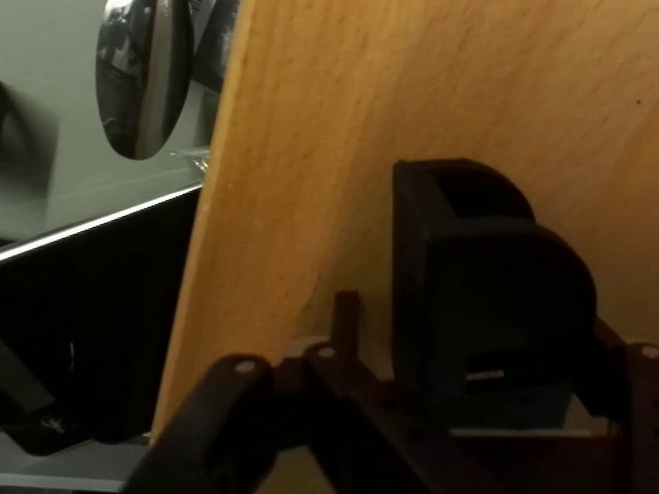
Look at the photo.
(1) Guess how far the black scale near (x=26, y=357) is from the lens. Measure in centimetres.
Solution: Depth: 31.1 centimetres.
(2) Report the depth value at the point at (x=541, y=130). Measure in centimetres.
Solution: Somewhere near 14.1 centimetres.
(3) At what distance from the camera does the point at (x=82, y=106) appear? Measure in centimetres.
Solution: The point at (x=82, y=106) sits about 27.5 centimetres away.
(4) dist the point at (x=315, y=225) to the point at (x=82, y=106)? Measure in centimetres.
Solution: That's roughly 18.8 centimetres.
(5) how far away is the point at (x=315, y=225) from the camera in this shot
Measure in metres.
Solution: 0.151 metres, roughly.
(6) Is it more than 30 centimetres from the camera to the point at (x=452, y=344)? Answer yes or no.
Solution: No
